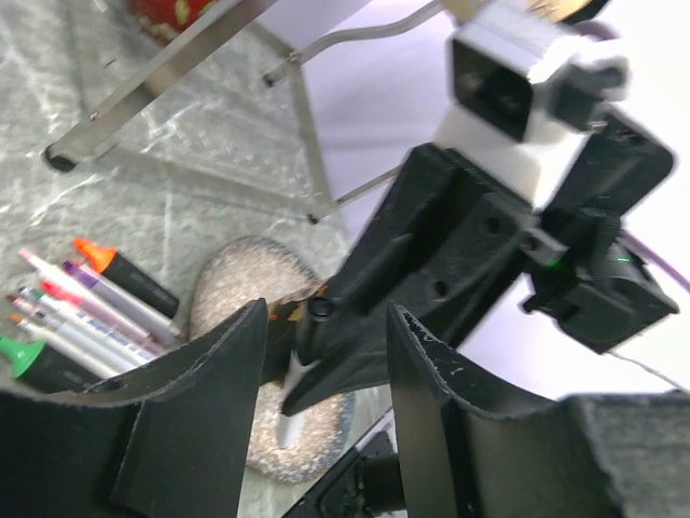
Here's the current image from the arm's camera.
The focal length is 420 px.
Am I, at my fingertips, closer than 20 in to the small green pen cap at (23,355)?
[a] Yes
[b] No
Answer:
[a] Yes
